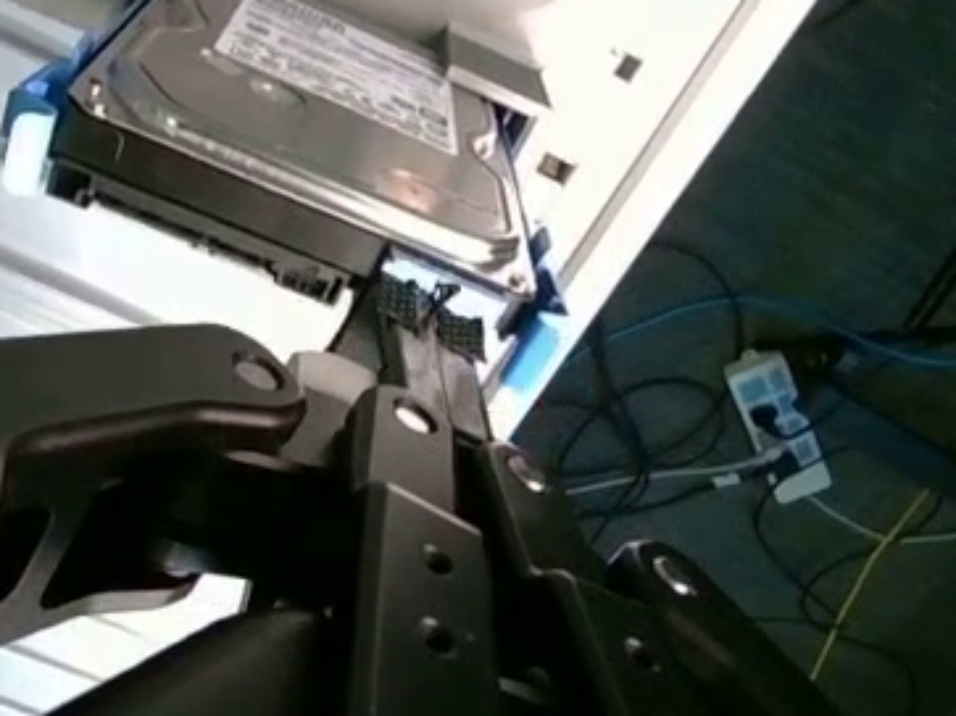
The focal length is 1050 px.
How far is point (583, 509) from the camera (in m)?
1.477
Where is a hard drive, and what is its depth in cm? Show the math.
Pixel: (240, 117)
Edge pixels: (92, 60), (526, 230)
Size in the image = sqrt((526 - 92)^2 + (230 - 60)^2) = 466 px
Actual size: about 9.7 cm
Depth = focal length * actual size / size in the image = 1050 * 9.7 / 466 = 21.9 cm
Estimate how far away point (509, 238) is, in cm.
21.9
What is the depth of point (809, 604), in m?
1.535
